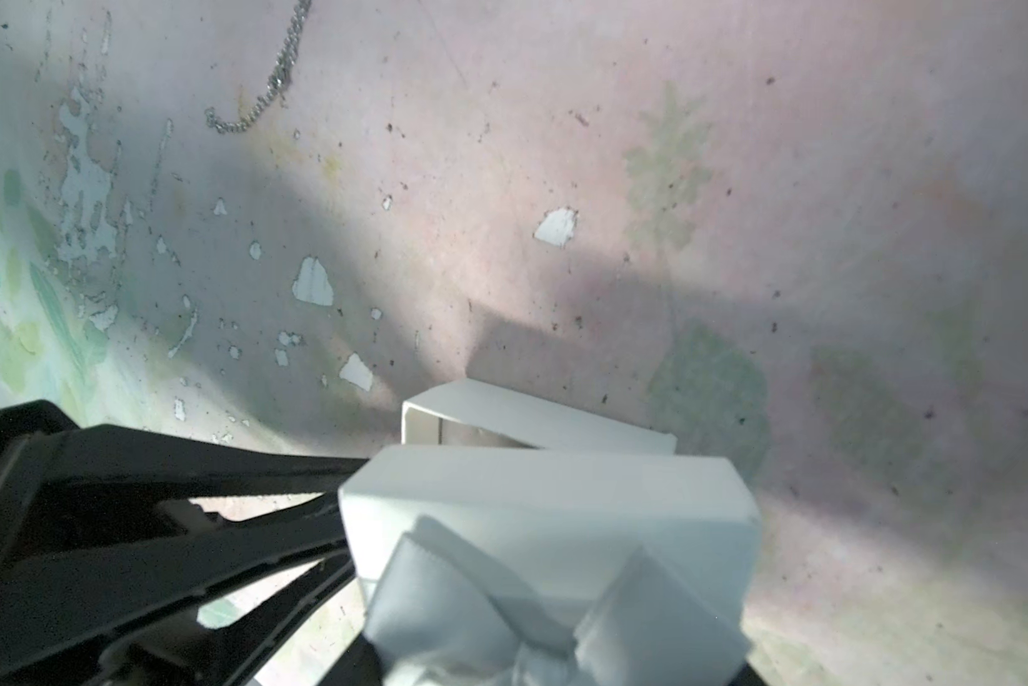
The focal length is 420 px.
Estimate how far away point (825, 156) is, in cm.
9.4
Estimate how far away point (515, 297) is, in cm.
13.2
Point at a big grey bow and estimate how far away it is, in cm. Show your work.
Location: (670, 670)
Edge pixels: (366, 637), (743, 660)
Size in pixels = sqrt((743 - 366)^2 + (660 - 637)^2) = 378 px
Real size: about 6.2 cm
Distance = focal length * real size / size in pixels = 420 * 6.2 / 378 = 6.9 cm
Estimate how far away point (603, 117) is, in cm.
10.9
